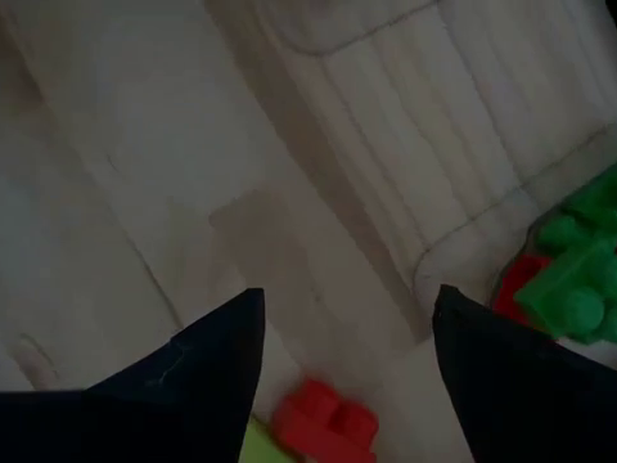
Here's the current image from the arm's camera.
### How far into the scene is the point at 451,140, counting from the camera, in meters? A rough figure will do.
Approx. 0.29 meters.

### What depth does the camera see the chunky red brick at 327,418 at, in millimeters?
Approx. 257 millimeters.

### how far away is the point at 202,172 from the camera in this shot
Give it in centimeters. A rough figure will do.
Approx. 26 centimeters.

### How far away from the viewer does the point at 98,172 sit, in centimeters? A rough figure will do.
Approx. 25 centimeters.

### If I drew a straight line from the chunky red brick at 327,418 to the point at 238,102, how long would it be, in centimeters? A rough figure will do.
Approx. 21 centimeters.

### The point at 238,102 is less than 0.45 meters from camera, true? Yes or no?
Yes.

